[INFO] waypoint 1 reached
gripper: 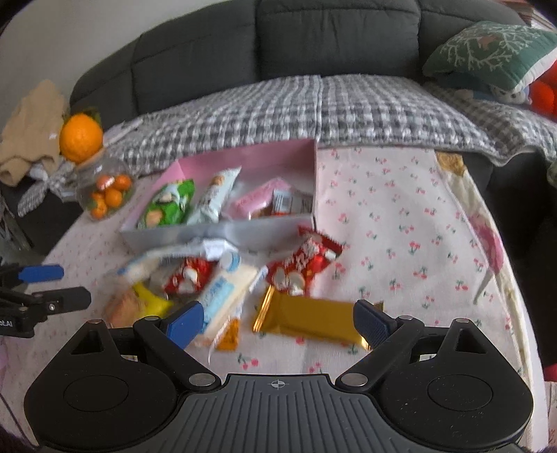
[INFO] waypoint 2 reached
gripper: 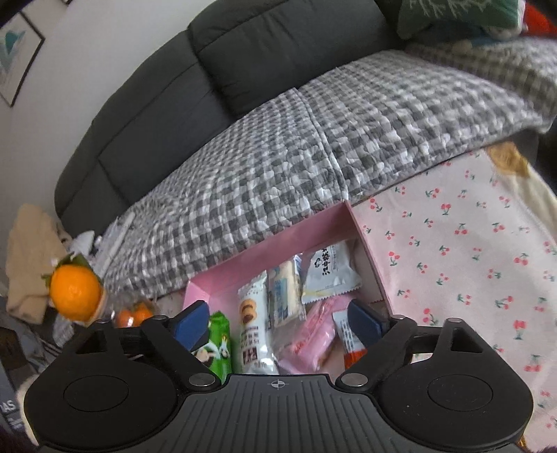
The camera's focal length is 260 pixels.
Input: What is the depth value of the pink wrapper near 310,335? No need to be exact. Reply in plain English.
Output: About 9 in from the camera.
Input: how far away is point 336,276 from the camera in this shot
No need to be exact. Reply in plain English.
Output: Looks like 10 in.
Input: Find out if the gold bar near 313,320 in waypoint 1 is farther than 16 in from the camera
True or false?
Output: False.
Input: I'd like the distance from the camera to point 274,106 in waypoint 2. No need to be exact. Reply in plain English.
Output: About 23 in.
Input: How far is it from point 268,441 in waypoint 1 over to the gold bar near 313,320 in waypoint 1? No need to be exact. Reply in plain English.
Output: Roughly 6 in in a straight line.
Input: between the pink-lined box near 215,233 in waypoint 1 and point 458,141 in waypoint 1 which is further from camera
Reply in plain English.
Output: Point 458,141 in waypoint 1.
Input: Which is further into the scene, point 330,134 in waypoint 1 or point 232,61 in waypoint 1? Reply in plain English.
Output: Point 232,61 in waypoint 1 is more distant.
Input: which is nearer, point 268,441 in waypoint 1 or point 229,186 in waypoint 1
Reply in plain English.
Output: I'd say point 268,441 in waypoint 1.
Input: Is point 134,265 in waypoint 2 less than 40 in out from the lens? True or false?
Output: True.
